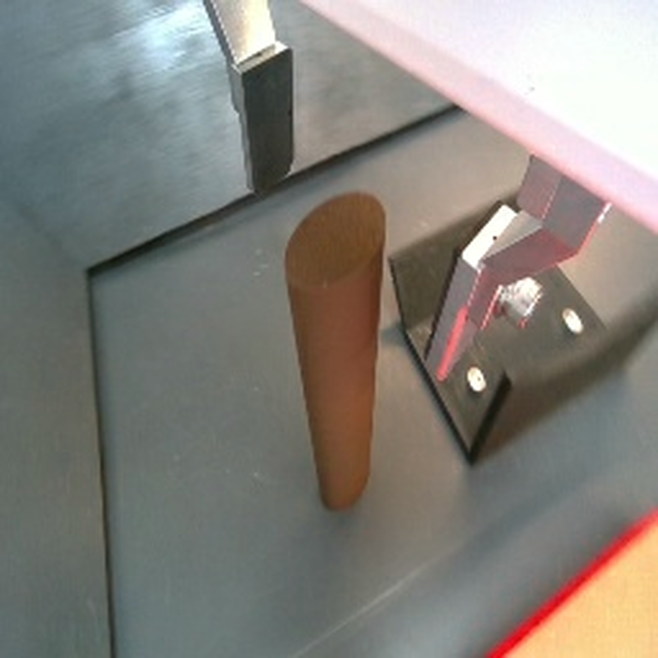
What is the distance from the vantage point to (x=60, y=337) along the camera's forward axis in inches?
10.67

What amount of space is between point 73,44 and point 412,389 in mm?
315

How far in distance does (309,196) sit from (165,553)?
0.763 ft

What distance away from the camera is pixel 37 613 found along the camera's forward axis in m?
0.189

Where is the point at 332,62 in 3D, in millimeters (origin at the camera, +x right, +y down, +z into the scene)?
(10, -174, 346)

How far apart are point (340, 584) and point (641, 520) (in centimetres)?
16.5

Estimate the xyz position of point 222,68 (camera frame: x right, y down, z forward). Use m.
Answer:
(-0.081, -0.162, 0.327)

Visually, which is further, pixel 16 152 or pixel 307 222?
pixel 16 152

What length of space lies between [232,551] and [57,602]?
85 mm

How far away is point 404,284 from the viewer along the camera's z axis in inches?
10.49

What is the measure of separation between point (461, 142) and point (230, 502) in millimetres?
302

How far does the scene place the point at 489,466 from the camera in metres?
0.236

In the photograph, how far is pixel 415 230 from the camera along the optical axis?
322 mm

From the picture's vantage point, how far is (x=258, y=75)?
107 mm

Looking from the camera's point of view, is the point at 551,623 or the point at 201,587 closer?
the point at 551,623

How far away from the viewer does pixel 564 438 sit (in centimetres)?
24.0

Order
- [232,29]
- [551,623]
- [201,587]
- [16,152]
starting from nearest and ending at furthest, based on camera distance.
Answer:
1. [232,29]
2. [551,623]
3. [201,587]
4. [16,152]

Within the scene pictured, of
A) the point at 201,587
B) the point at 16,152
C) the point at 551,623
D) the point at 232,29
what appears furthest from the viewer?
the point at 16,152

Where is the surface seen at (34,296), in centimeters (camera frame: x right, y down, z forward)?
(-19.6, -1.8, 27.2)

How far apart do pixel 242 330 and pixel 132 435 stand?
90 millimetres

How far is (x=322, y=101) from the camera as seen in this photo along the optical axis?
13.69 inches

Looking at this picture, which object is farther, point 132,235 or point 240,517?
point 132,235

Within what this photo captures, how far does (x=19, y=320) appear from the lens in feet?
0.840
